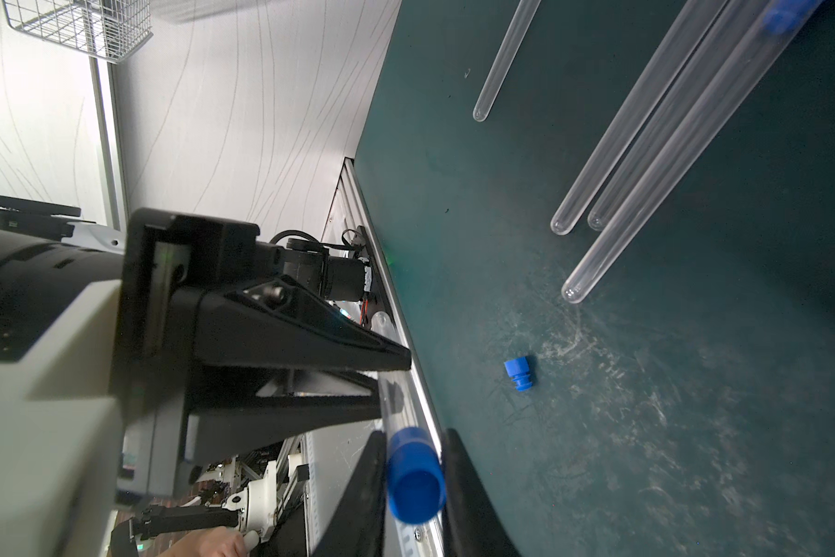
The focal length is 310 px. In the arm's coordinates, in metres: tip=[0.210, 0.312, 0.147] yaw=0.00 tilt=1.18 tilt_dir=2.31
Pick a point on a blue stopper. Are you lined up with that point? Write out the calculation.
Blue stopper: pixel (413, 474)
Going straight down, the gripper lands at: (637, 419)
Error right in the picture ≈ 0.018 m (as if seen from straight overhead; perspective puts the point's pixel left of the landing spot)
Error up in the picture ≈ -0.001 m
Picture right, in the arm's axes = (cos(yaw), sin(yaw)) = (cos(0.00), sin(0.00)) = (1.000, 0.000)
Picture up, in the arm's axes = (-sin(yaw), cos(yaw)) = (0.000, 1.000)
Move = error right × picture right + error up × picture up = 0.018 × (1.000, 0.000) + (-0.001) × (0.000, 1.000) = (0.018, -0.001) m
Goal = tip + move = (0.210, 0.312) + (0.018, -0.001) = (0.228, 0.311) m
Length of the move = √(0.018² + (-0.001)²) = 0.018 m
Lined up (within 0.02 m)? 0.018 < 0.02, so yes
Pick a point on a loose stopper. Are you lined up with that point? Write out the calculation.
Loose stopper: pixel (519, 372)
Going straight down, the gripper lands at: (637, 419)
Error right in the picture ≈ -0.063 m
Error up in the picture ≈ 0.022 m
Picture right, in the arm's axes = (cos(yaw), sin(yaw)) = (cos(0.00), sin(0.00)) = (1.000, 0.000)
Picture up, in the arm's axes = (-sin(yaw), cos(yaw)) = (0.000, 1.000)
Move = error right × picture right + error up × picture up = -0.063 × (1.000, 0.000) + 0.022 × (0.000, 1.000) = (-0.063, 0.022) m
Goal = tip + move = (0.210, 0.312) + (-0.063, 0.022) = (0.147, 0.334) m
Length of the move = √((-0.063)² + 0.022²) = 0.067 m
Lined up (within 0.02 m)? 0.067 ≥ 0.02, so no
